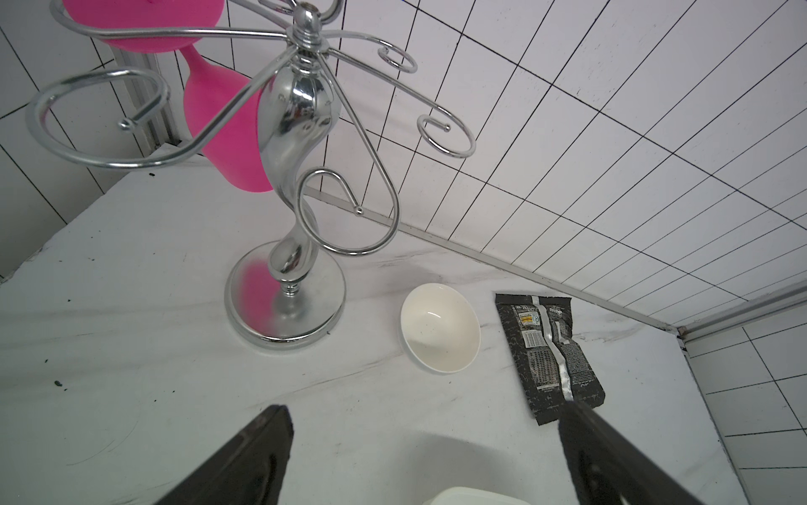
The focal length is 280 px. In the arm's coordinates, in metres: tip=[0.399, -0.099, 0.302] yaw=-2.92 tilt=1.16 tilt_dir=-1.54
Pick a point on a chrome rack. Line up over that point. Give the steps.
Chrome rack: pixel (292, 131)
Going straight down, the gripper lands at: (313, 464)
Offset right in the image ≈ -0.079 m
Offset up in the image ≈ 0.162 m
Image right, in the arm's axes = (cos(yaw), sin(yaw)) = (cos(-2.92), sin(-2.92)) = (-0.976, -0.220)
Image up, in the arm's axes = (-sin(yaw), cos(yaw)) = (0.220, -0.976)
Move = offset right × image right + offset up × image up = -0.079 × (-0.976, -0.220) + 0.162 × (0.220, -0.976) = (0.113, -0.141) m
Goal = tip + move = (0.399, -0.099) + (0.113, -0.141) = (0.512, -0.240) m
Distance to move = √(0.113² + (-0.141)²) = 0.181 m
Already lined up (within 0.02 m)? 0.181 ≥ 0.02, so no
